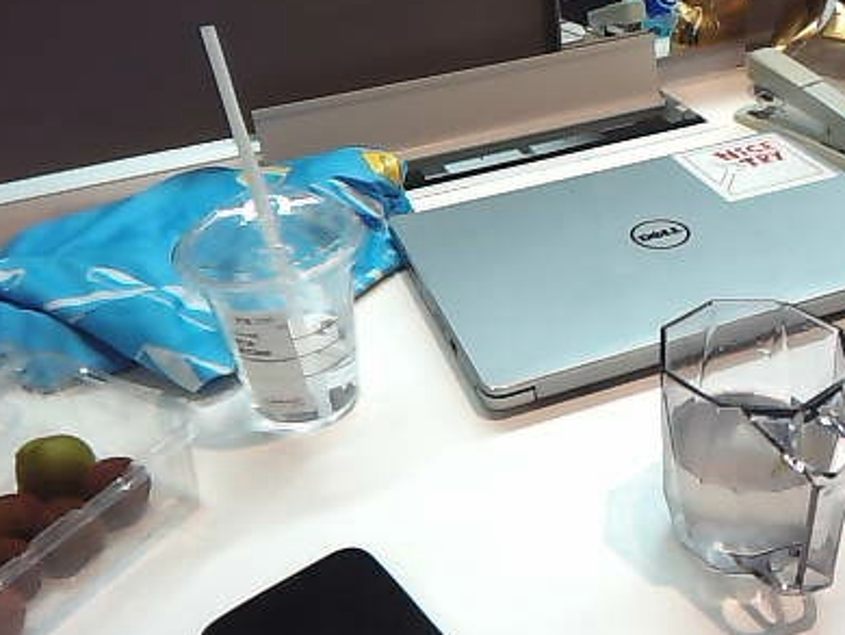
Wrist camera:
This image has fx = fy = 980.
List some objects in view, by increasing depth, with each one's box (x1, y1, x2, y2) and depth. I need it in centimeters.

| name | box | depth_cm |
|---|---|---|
| brown round fruit | [41, 498, 106, 579] | 42.9 |
| brown round fruit | [84, 457, 152, 529] | 44.8 |
| clear plastic cup | [173, 189, 364, 431] | 49.0 |
| white drinking straw | [199, 24, 286, 267] | 52.1 |

